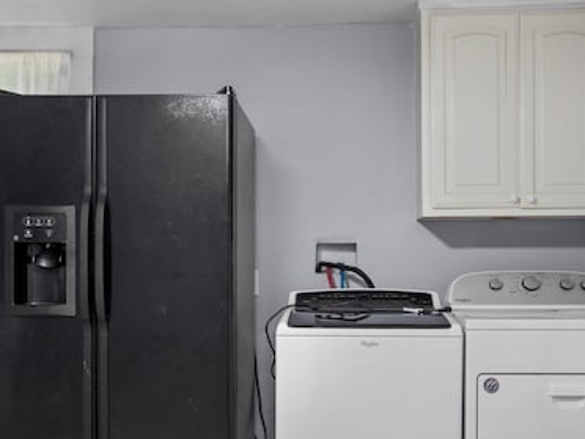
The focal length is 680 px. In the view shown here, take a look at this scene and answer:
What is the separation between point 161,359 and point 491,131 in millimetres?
1634

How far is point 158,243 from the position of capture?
250cm

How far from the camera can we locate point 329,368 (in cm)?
241

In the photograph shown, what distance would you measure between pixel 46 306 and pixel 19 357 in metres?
0.22

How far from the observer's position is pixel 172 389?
97.2 inches

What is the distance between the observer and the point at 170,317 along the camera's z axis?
97.7 inches

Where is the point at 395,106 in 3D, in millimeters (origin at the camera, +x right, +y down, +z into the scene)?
(494, -539, 3280)

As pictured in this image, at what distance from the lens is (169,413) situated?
246 centimetres

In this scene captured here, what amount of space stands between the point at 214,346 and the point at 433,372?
79 centimetres

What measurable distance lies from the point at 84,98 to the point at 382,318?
4.47 feet

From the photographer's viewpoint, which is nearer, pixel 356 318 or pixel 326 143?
pixel 356 318

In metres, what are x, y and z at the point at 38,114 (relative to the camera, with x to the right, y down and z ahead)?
(-0.93, -0.38, 2.55)

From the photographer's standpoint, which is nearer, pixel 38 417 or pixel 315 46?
pixel 38 417

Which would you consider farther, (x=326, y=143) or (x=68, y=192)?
(x=326, y=143)

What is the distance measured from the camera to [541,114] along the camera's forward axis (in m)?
2.85

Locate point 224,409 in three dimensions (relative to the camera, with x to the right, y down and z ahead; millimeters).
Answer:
(-249, 694, 2459)

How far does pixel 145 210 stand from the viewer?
251 centimetres

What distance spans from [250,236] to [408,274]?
0.78m

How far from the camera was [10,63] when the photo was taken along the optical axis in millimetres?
3318

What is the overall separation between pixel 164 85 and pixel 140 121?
0.90m

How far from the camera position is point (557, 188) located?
2.83m
